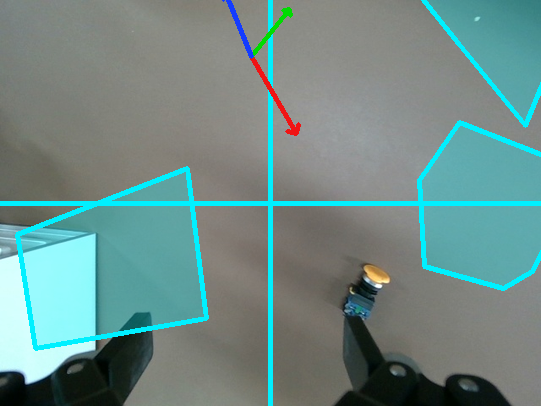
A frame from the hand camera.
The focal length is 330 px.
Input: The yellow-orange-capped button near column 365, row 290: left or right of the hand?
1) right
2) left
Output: 1) right
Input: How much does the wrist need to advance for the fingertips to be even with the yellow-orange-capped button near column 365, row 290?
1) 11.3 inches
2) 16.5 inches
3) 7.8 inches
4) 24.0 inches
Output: 1) 11.3 inches
